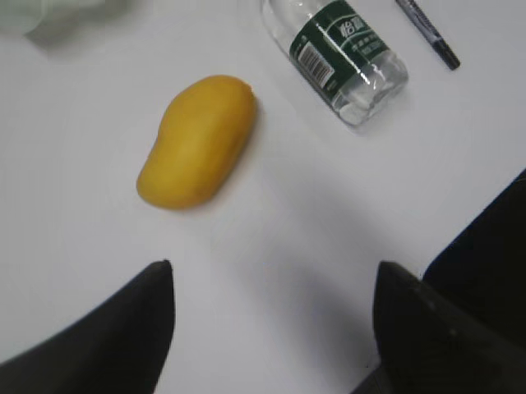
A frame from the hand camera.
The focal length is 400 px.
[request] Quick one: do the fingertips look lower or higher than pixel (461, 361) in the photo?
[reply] The fingertips are higher in the photo.
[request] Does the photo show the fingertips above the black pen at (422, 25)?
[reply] No.
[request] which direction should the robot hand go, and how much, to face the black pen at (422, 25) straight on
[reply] Shift 5.1 inches to the right and 2.9 inches up.
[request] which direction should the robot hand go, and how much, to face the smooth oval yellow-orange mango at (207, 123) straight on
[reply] Shift 1.7 inches to the left and 0.3 inches up.
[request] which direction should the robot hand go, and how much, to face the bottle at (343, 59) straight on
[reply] Shift 2.1 inches to the right and 2.0 inches up.
